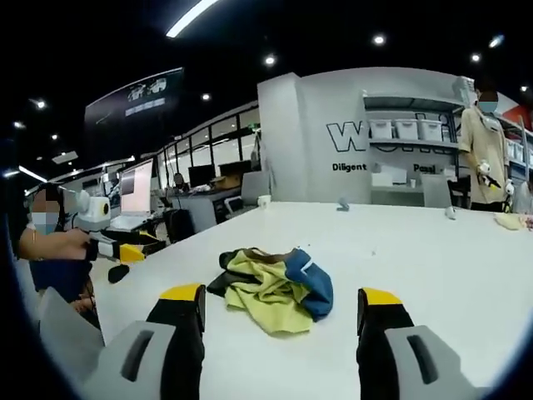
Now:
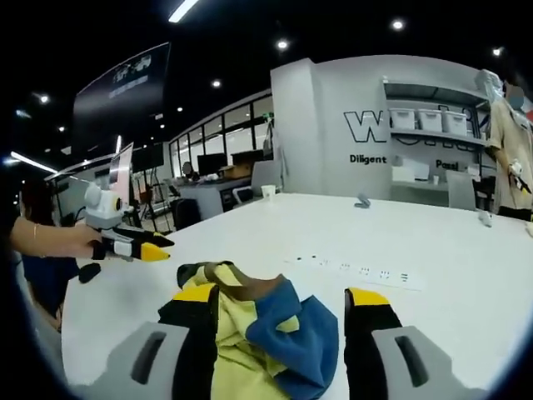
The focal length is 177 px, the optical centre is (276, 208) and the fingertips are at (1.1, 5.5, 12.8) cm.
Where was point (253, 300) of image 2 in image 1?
[282, 261]
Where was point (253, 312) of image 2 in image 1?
[284, 266]
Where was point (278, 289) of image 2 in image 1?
[296, 253]
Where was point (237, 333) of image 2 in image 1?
[276, 282]
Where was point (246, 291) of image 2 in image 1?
[276, 257]
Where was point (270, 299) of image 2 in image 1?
[294, 258]
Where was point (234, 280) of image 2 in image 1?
[266, 254]
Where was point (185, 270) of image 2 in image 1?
[225, 256]
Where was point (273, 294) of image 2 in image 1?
[294, 256]
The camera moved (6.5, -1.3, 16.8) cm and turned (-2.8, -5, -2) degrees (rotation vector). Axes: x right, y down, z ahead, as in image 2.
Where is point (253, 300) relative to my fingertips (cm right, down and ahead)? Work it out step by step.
In image 1: (282, 261)
Lens distortion: too large to triangulate
Depth: about 17.8 cm
Right of the camera: about -2.5 cm
Down from the camera: about 10.3 cm
From the fingertips = (right, down, depth) - fingertips = (-2.5, 10.3, 17.8) - (1.1, 5.5, 12.8) = (-3.6, 4.8, 5.0) cm
Between the fingers? no
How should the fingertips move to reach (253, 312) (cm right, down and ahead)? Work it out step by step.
In image 1: (284, 266)
Lens distortion: too large to triangulate
Depth: about 16.6 cm
Right of the camera: about -2.5 cm
Down from the camera: about 11.2 cm
From the fingertips = (right, down, depth) - fingertips = (-2.5, 11.2, 16.6) - (1.1, 5.5, 12.8) = (-3.6, 5.7, 3.8) cm
Between the fingers? no
